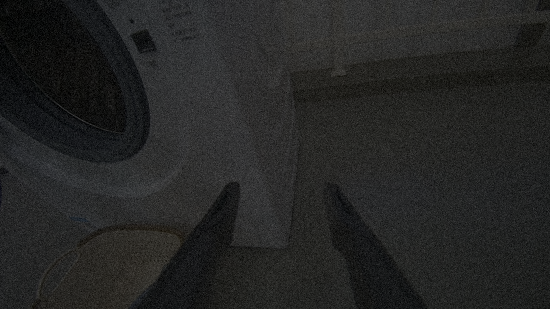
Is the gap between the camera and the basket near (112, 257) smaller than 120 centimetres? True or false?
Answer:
true
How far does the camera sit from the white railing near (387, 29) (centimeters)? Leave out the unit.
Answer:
84.4
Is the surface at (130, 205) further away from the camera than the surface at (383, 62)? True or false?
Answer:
false
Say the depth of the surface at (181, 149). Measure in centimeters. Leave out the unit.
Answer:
32.2
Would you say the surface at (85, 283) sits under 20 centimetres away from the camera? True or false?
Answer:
false
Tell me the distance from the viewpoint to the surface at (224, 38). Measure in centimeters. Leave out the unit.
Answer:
21.1
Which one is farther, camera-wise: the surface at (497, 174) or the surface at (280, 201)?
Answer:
surface at (497, 174)
